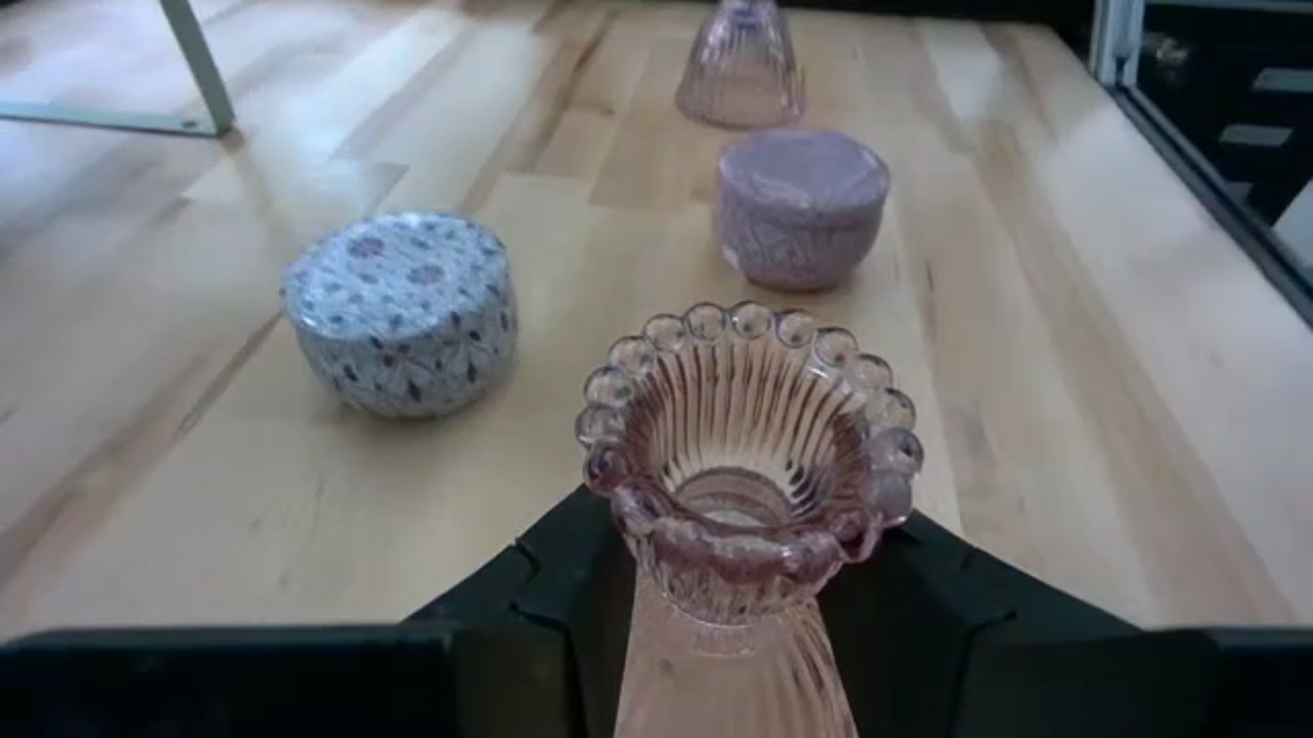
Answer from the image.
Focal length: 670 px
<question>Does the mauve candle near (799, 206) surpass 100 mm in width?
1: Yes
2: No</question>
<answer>2: No</answer>
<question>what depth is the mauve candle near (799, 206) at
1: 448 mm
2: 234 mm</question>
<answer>2: 234 mm</answer>
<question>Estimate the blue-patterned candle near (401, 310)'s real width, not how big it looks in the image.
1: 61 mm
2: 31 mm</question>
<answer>1: 61 mm</answer>
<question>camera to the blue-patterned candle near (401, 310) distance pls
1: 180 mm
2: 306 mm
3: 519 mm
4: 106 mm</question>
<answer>1: 180 mm</answer>
